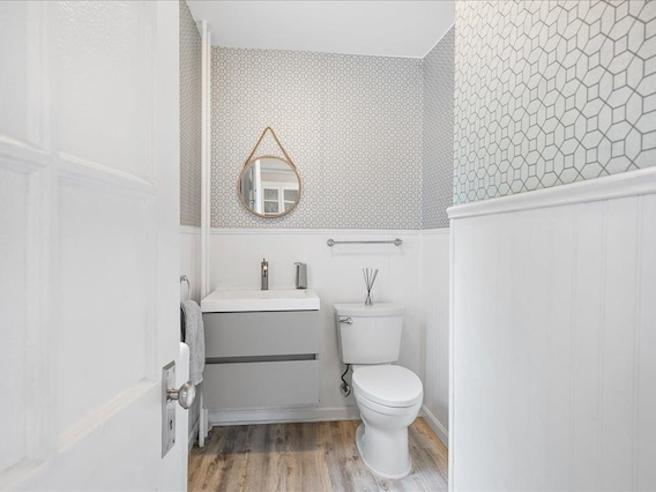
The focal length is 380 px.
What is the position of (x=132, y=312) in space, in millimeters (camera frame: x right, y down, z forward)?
(-295, 100, 573)

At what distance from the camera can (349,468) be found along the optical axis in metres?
1.98

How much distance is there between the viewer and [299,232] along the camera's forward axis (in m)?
2.58

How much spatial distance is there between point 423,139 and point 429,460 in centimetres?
201

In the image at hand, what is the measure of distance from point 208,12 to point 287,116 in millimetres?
725

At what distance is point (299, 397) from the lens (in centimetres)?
210

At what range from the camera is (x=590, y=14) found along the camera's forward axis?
69cm

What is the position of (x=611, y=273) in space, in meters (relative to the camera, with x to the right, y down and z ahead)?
(0.47, 0.05, 0.63)

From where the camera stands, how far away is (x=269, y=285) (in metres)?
2.54

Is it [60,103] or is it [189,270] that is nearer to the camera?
[60,103]

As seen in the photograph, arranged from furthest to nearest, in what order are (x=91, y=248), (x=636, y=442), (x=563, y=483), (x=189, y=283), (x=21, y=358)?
(x=189, y=283), (x=563, y=483), (x=636, y=442), (x=91, y=248), (x=21, y=358)

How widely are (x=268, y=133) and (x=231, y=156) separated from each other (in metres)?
0.29

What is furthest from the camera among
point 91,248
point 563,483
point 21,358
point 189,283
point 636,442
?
point 189,283

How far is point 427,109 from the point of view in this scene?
2586 millimetres

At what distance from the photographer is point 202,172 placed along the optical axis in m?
2.36

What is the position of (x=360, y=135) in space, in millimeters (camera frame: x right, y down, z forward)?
(228, -763, 2626)

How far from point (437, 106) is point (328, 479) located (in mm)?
2240

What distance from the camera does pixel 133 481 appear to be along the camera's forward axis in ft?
1.83

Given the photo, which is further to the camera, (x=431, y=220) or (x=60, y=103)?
(x=431, y=220)

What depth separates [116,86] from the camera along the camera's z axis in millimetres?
535

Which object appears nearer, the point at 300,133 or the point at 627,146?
the point at 627,146

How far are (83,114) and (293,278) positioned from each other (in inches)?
84.5

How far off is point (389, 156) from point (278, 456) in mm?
2001
